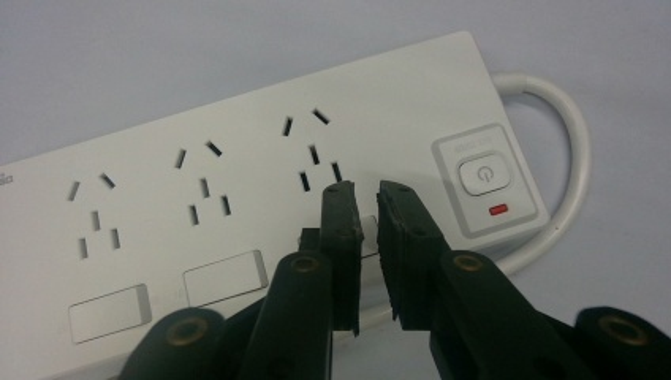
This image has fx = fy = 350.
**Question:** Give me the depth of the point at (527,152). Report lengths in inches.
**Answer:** ~6.1 in

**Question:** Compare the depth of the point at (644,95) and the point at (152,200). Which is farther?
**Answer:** The point at (644,95)

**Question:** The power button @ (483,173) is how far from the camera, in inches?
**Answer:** ~5.0 in

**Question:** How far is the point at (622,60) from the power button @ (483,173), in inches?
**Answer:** ~4.1 in

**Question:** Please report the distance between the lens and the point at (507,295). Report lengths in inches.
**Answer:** ~2.4 in

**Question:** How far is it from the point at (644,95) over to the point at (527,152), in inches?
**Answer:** ~2.4 in

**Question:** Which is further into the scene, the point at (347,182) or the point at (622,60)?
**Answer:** The point at (622,60)

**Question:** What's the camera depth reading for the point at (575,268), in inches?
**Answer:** ~5.6 in

